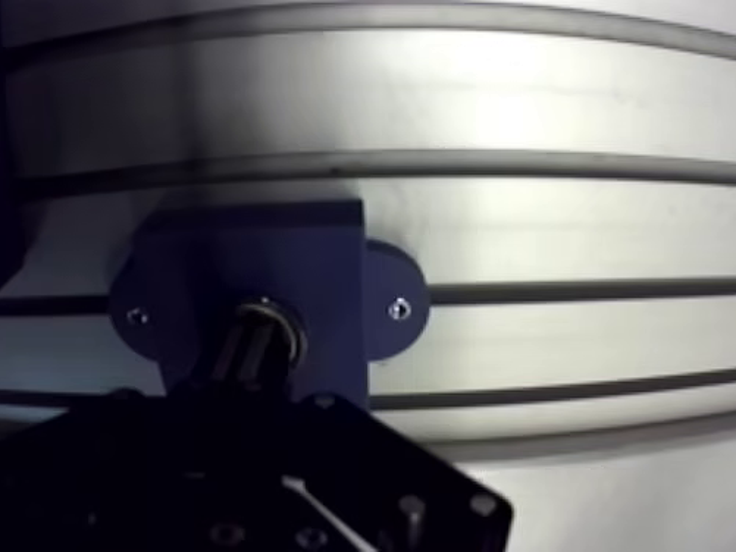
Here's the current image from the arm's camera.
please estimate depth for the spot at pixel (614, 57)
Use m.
0.17 m.
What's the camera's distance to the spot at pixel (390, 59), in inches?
7 in.
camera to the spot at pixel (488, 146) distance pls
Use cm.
18 cm.
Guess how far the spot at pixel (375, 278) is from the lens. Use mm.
193 mm.
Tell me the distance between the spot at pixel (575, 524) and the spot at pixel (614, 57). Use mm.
221 mm.
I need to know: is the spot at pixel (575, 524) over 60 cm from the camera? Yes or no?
No.
